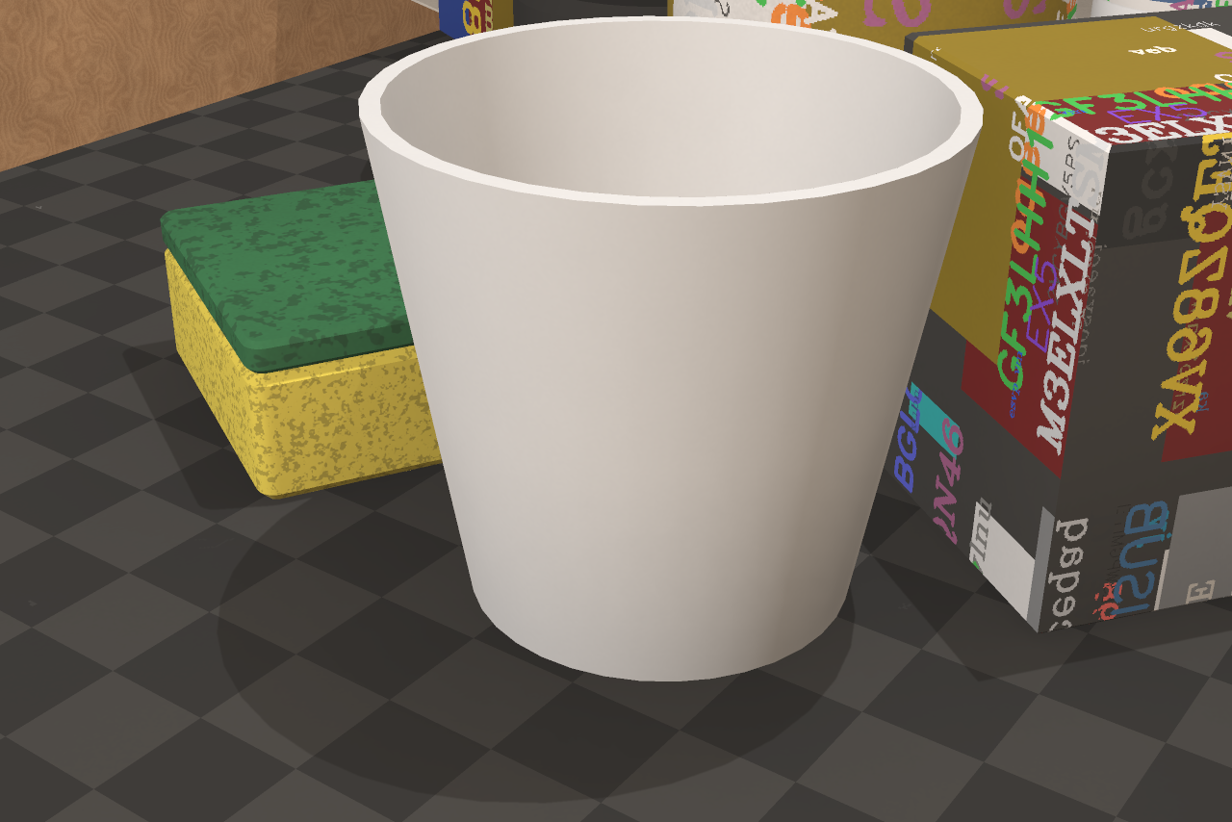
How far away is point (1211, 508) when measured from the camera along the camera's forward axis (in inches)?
10.13

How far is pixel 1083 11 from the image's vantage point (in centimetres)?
59.2

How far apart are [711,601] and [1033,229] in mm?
71

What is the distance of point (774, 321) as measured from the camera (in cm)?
21.3

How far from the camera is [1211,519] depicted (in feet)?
0.85

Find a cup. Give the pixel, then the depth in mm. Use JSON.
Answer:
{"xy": [662, 334], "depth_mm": 212}

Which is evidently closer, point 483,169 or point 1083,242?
point 1083,242

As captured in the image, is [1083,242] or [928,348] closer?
[1083,242]

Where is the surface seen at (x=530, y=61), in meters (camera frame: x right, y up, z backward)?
(-0.014, 0.056, -0.271)

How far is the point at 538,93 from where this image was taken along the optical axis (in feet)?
0.90

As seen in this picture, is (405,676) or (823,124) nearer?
(405,676)

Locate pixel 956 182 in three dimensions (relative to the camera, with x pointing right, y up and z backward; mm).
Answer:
(45, 30, -223)

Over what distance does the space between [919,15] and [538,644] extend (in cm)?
15.1

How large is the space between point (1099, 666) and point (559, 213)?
0.11 meters

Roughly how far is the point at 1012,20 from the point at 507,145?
11.9cm

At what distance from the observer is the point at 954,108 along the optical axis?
0.24m

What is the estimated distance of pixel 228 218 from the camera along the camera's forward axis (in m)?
0.33

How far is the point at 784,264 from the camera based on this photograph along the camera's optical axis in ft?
0.68
